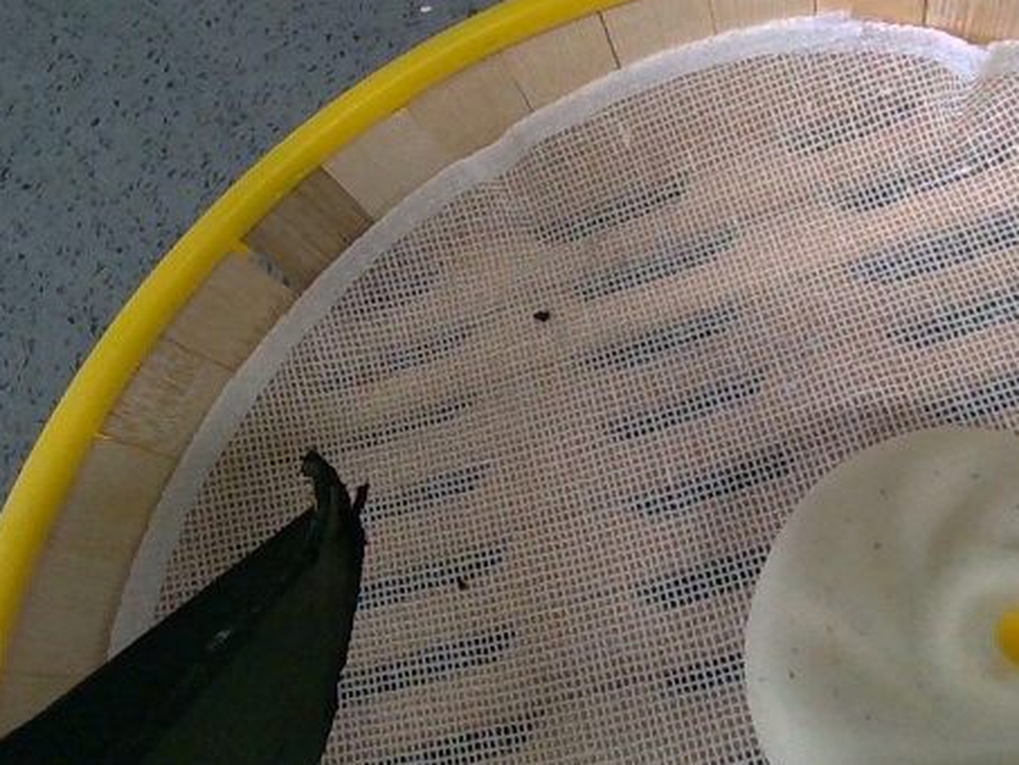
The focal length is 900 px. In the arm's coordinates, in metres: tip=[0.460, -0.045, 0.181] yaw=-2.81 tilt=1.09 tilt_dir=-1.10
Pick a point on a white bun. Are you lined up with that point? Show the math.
White bun: pixel (948, 687)
Going straight down, the gripper lands at: (764, 608)
Offset right in the image ≈ 0.022 m
Offset up in the image ≈ -0.017 m
Image right, in the arm's axes = (cos(yaw), sin(yaw)) = (cos(-2.81), sin(-2.81)) = (-0.946, -0.326)
Image up, in the arm's axes = (-sin(yaw), cos(yaw)) = (0.326, -0.946)
Move = offset right * image right + offset up * image up = 0.022 * (-0.946, -0.326) + (-0.017) * (0.326, -0.946) = (-0.026, 0.009) m
New position = tip + move = (0.460, -0.045) + (-0.026, 0.009) = (0.434, -0.036) m
Distance to move = sqrt((-0.026)^2 + 0.009^2) = 0.028 m
Lined up (within 0.02 m)? 0.028 >= 0.02, so no
